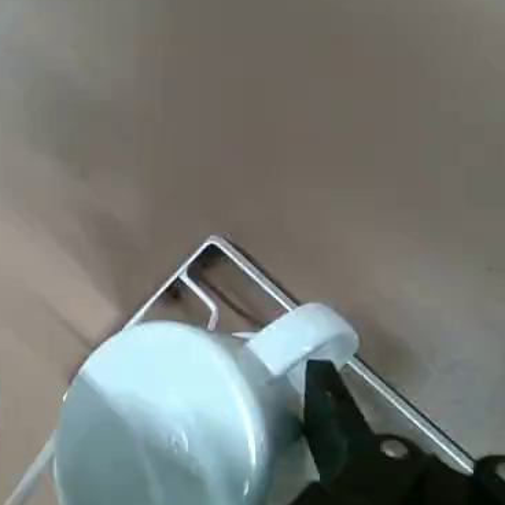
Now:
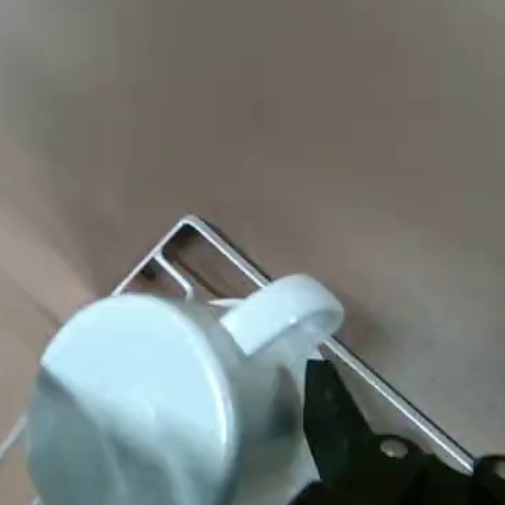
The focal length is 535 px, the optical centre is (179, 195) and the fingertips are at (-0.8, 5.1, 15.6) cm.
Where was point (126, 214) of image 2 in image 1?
[152, 234]
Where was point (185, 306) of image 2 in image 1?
[213, 334]
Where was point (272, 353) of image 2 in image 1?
[295, 373]
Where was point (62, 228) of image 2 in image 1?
[88, 246]
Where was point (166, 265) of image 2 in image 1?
[192, 284]
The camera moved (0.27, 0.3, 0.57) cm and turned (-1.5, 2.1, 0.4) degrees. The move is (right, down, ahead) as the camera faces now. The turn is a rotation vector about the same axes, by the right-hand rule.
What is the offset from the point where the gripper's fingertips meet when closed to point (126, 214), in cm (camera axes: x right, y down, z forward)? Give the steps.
In image 1: (152, 234)
Lens distortion: small
Without the rotation = (152, 234) rotated by (1.5, -2.1, -0.4) degrees = (133, 220)
Shift in x = 133 - 126 = 7 px, too small to triangulate
Depth by eye ≈ 28.3 cm
Right of the camera = (x - centre x) · depth / focal length = (126 - 179) · 28.3 / 535 = -2.8 cm
Down from the camera = (y - centre y) · depth / focal length = (214 - 195) · 28.3 / 535 = 1.0 cm
From the fingertips = (right, down, depth) - fingertips = (-2.8, 1.0, 28.3) - (-0.8, 5.1, 15.6) = (-2.0, -4.1, 12.7) cm
Between the fingers? no
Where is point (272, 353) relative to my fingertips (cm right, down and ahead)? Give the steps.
In image 1: (295, 373)
Lens distortion: small
Without the rotation = (295, 373) rotated by (1.5, -2.1, -0.4) degrees = (275, 356)
Shift in x = 275 - 272 = 3 px, too small to triangulate
Depth by eye ≈ 14.1 cm
Right of the camera = (x - centre x) · depth / focal length = (272 - 179) · 14.1 / 535 = 2.5 cm
Down from the camera = (y - centre y) · depth / focal length = (353 - 195) · 14.1 / 535 = 4.2 cm
From the fingertips = (right, down, depth) - fingertips = (2.5, 4.2, 14.1) - (-0.8, 5.1, 15.6) = (3.3, -0.9, -1.5) cm
Between the fingers? maybe
